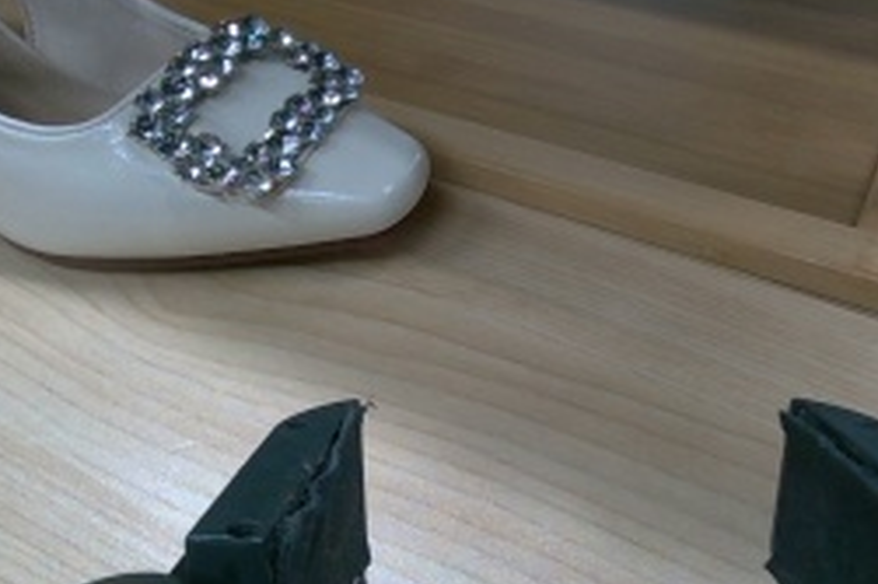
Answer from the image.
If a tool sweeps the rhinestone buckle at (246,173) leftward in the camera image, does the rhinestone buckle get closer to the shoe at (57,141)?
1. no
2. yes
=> 2. yes
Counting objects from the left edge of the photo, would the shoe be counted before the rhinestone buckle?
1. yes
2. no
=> 1. yes
